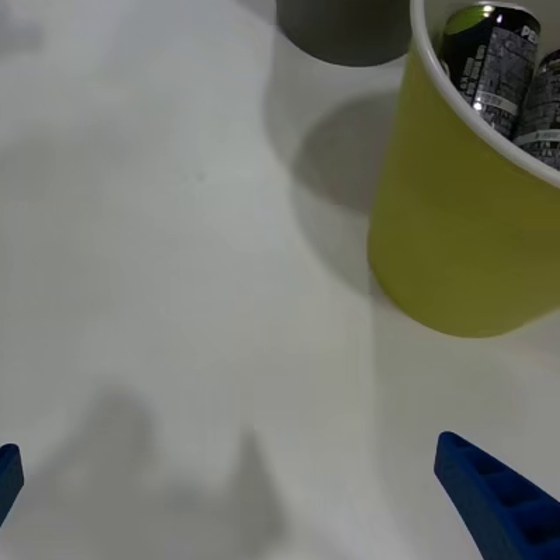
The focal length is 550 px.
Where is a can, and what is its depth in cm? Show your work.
Position in the image: (491, 59)
Edge pixels: (441, 47), (530, 77)
Size in the image = sqrt((530 - 441)^2 + (77 - 47)^2) = 94 px
True size ≈ 5.1 cm
Depth = focal length * true size / size in the image = 550 * 5.1 / 94 = 29.8 cm
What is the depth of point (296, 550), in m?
0.374
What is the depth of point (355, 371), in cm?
42.0
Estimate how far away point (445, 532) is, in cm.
37.6
